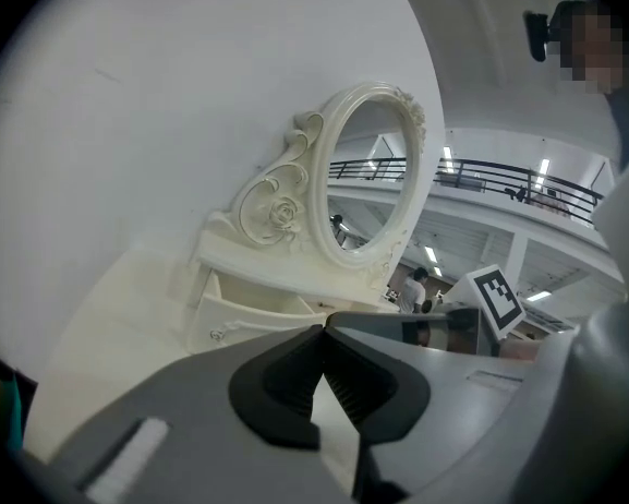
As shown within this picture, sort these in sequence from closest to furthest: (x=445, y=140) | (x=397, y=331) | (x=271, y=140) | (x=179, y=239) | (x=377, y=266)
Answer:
(x=397, y=331) → (x=179, y=239) → (x=271, y=140) → (x=377, y=266) → (x=445, y=140)

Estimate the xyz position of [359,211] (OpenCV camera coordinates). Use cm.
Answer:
(115.8, -106.5, 409.5)

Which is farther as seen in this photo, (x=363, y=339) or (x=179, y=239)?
(x=179, y=239)

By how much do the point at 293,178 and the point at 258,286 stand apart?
0.756ft

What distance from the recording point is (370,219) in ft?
13.698

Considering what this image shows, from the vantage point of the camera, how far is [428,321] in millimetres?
114

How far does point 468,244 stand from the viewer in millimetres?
3009

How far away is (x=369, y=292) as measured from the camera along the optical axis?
2.260 ft

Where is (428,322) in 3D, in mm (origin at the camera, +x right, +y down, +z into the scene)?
(95, 59, 114)

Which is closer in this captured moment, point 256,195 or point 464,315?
point 464,315

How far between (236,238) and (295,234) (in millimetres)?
135

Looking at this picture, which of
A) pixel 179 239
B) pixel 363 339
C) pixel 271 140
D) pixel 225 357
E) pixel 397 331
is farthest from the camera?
pixel 271 140

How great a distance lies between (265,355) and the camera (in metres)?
0.071

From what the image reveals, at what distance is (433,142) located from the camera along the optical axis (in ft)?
2.314

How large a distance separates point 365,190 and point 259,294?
3831 mm

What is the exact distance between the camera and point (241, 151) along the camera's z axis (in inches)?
11.10

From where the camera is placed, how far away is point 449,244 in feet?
11.459

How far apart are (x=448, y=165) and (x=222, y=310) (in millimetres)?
4554

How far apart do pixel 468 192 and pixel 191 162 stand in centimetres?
368.3

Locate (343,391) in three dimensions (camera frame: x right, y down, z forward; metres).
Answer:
(0.017, 0.085, 0.082)

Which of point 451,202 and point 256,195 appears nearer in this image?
point 256,195

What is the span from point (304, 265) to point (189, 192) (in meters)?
0.307

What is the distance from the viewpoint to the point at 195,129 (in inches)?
8.62
